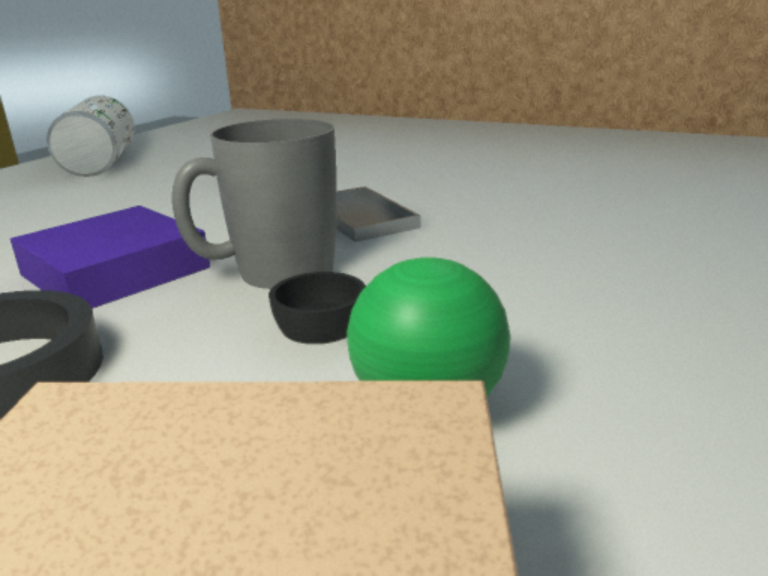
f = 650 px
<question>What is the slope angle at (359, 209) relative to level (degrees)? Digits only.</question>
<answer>0</answer>
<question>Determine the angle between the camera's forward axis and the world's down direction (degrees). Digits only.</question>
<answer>65</answer>
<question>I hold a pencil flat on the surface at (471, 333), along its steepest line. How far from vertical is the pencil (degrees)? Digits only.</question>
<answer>27</answer>
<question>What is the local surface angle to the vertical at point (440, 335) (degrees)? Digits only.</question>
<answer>29</answer>
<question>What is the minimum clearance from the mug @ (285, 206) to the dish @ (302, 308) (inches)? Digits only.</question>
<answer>0.9</answer>
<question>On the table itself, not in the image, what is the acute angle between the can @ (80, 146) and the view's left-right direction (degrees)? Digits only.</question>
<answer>79</answer>
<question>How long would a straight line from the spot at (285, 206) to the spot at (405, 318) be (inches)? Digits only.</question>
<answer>6.2</answer>
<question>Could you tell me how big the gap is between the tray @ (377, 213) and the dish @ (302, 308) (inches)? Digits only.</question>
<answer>4.0</answer>
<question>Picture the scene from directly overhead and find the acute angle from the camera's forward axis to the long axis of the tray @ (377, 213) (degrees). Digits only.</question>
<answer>27</answer>
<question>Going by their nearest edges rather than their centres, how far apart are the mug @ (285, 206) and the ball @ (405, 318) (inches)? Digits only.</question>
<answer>4.2</answer>
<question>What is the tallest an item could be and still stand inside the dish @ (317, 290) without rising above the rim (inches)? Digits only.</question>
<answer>0.7</answer>
